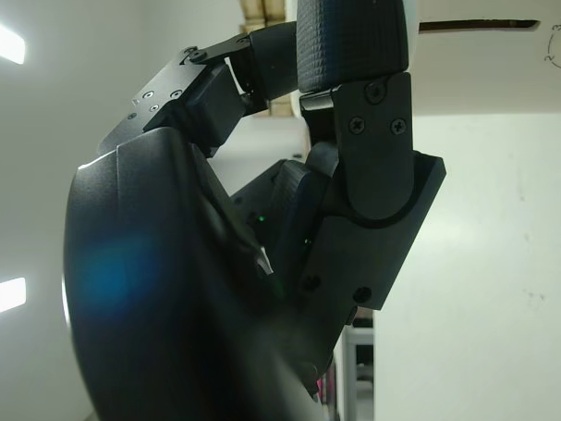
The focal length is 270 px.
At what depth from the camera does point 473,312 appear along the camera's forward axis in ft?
0.915

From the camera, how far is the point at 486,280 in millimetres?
255

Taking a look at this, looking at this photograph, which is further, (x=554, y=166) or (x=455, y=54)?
(x=554, y=166)

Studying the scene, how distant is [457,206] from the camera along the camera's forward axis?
0.294 meters

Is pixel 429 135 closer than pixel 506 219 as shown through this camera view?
No

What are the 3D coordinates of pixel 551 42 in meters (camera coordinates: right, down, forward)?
(0.108, -0.067, 0.105)

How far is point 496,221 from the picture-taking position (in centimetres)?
23.6

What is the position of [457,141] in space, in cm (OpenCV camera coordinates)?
(18.4, -7.2, 28.5)

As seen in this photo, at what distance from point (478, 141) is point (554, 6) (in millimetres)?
179

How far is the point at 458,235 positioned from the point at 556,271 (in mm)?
116

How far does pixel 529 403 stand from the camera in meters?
0.208

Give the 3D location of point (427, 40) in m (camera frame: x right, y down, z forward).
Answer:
(0.058, -0.067, 0.107)

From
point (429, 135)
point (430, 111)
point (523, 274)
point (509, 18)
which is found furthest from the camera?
point (429, 135)

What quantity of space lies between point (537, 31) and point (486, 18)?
0.024m

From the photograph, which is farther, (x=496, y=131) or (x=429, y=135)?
(x=429, y=135)

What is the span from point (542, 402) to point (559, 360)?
0.133ft

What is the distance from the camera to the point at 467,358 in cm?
29.5

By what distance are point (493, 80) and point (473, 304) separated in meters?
0.237

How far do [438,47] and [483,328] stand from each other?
0.266 m

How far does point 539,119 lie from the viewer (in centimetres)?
18.5

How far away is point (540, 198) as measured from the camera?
191 mm

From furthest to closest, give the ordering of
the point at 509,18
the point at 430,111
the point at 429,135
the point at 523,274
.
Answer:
the point at 429,135, the point at 523,274, the point at 430,111, the point at 509,18

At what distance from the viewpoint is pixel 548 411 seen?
18.8 centimetres
